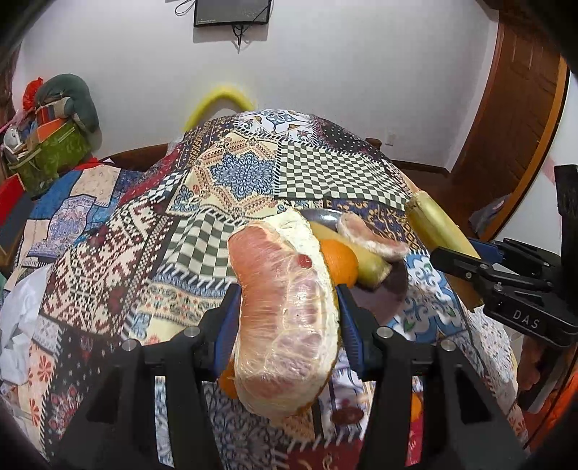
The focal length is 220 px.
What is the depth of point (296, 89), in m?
1.15
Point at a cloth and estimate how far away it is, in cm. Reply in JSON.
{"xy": [145, 278], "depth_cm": 20.0}
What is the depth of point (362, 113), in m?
1.34
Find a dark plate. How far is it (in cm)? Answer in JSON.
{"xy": [384, 300], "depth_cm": 21.2}
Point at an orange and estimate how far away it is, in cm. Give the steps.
Pixel: (342, 261)
Edge pixels: (333, 239), (350, 287)
Apparent span = √((350 - 333)² + (287 - 239)²) = 51 px
Physical span ≈ 4.5 cm
Distance = focal length · physical span / apparent span = 220 · 4.5 / 51 = 19.4 cm
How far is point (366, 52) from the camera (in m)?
0.99
